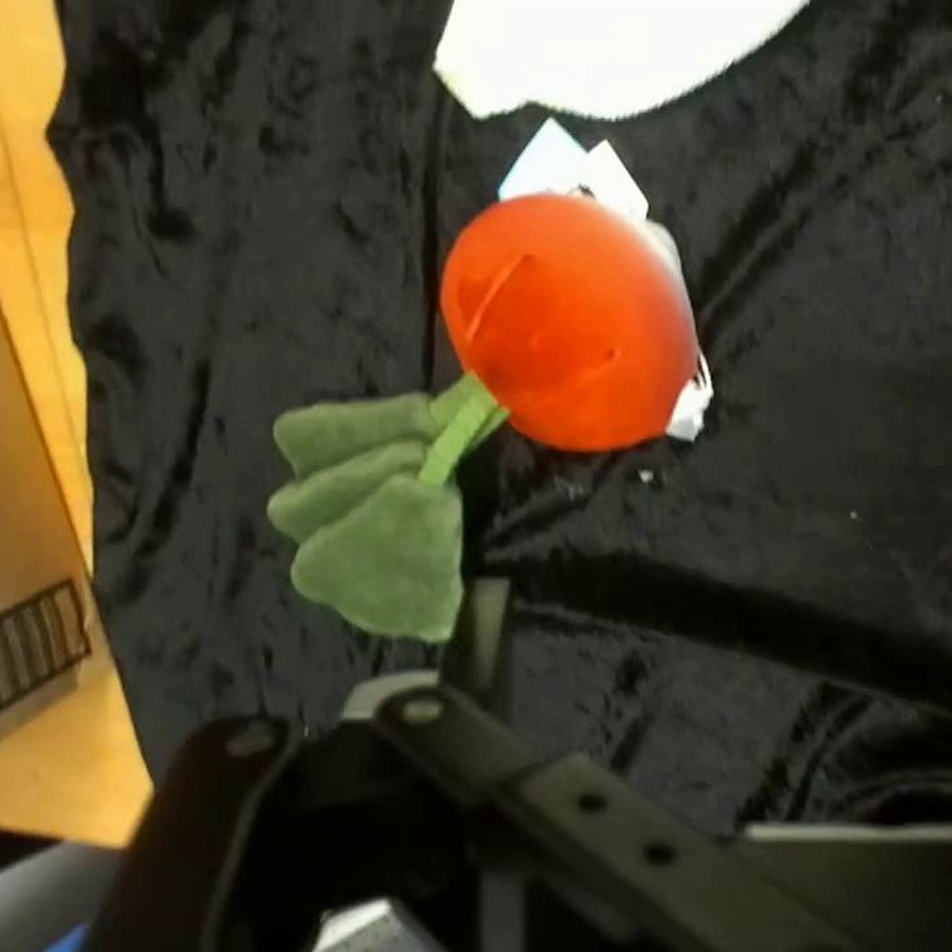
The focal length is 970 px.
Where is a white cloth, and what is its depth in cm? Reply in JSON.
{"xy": [595, 57], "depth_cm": 30.9}
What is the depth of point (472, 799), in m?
0.095
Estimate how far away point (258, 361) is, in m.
0.389
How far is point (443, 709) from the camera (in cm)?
11.5
